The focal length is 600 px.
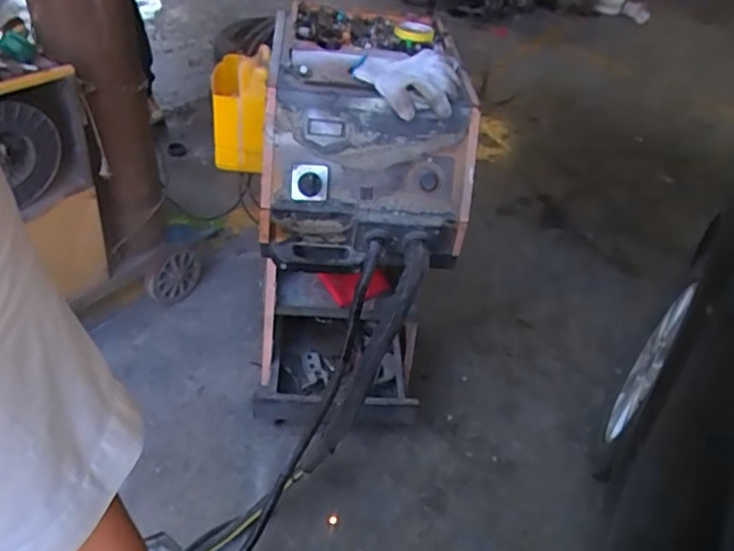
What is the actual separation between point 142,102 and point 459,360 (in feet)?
3.504

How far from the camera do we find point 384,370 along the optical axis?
59.79 inches

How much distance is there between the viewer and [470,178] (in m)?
1.048

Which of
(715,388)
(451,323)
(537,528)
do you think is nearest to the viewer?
(715,388)

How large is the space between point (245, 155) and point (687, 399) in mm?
1067

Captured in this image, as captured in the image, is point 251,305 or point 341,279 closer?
point 341,279

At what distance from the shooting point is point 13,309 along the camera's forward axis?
24.5 cm

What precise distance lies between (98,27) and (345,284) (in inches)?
29.89

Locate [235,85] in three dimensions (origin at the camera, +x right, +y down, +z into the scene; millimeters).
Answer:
(-240, -347, 1102)

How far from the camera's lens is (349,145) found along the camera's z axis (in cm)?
103.5

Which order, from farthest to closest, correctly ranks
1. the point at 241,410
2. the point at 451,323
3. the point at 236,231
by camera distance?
the point at 236,231, the point at 451,323, the point at 241,410

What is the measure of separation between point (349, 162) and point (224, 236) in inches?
40.50

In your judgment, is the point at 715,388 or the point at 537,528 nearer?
the point at 715,388

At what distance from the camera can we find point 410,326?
1453 mm

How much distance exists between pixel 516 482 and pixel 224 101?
110.0cm

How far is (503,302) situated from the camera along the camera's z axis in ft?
6.218

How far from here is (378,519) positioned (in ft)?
4.530

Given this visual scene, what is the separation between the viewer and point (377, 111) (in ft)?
3.372

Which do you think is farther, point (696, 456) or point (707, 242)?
point (707, 242)

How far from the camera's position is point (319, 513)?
1.369 metres

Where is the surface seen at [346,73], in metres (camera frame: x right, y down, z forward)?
(-0.035, -0.342, 1.024)

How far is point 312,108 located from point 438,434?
35.90 inches

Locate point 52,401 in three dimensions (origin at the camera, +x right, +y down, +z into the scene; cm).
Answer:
(-14.0, 5.6, 26.8)
